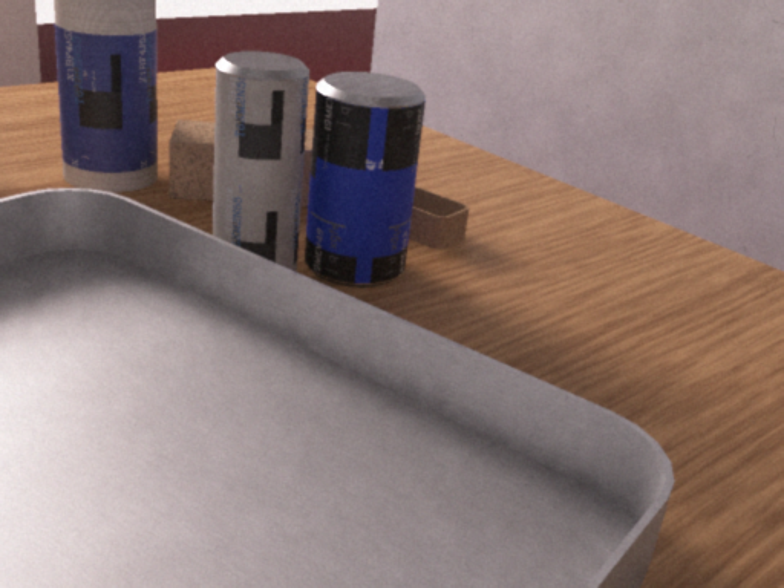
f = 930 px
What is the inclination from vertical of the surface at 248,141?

0°.

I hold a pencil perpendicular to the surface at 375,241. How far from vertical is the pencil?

90°.

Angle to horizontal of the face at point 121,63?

90°.

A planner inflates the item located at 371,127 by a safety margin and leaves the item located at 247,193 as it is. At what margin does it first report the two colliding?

0.7 cm.

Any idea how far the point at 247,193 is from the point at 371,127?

8.1 cm.

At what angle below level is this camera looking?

26°.

